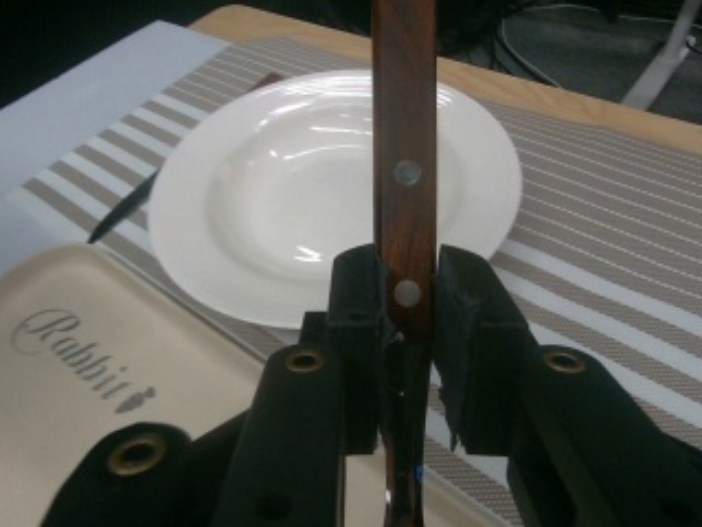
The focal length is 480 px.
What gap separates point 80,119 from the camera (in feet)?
1.340

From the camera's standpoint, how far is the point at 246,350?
0.820 ft

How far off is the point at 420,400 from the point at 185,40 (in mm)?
494

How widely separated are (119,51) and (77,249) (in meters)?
0.283

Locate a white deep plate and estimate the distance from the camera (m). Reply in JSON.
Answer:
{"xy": [270, 185], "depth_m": 0.317}

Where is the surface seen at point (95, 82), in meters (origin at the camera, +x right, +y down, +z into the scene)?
(-0.239, -0.169, 0.447)

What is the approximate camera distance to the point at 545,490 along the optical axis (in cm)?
6.5

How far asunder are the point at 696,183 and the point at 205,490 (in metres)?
0.339

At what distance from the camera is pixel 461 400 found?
77mm

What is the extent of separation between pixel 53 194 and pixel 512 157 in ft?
1.046

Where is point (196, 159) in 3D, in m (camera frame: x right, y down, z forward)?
(-0.099, -0.067, 0.306)

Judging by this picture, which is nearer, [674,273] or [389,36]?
[389,36]

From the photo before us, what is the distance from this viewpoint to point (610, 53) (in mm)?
1500

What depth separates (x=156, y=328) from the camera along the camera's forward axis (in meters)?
0.262

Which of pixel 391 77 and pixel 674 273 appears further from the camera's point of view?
pixel 674 273

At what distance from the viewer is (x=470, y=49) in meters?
1.582

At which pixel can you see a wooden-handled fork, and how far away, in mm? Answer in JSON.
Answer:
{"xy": [404, 143], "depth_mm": 90}

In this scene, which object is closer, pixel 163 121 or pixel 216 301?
pixel 216 301

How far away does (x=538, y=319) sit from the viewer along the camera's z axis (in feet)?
0.794
